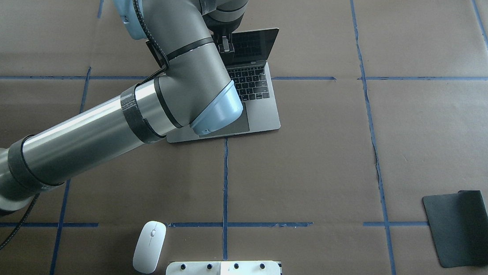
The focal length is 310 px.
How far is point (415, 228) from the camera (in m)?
0.759
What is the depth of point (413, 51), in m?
0.934
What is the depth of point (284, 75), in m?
0.900
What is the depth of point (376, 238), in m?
0.748
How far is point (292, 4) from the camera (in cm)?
98.8
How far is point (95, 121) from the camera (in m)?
0.393
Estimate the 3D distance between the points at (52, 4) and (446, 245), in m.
1.295
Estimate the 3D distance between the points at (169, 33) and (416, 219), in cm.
74.6
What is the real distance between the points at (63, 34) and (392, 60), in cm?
99.4
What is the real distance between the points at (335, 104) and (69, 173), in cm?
69.1
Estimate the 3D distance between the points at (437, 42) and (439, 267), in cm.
63.3
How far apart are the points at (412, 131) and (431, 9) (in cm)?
43.1
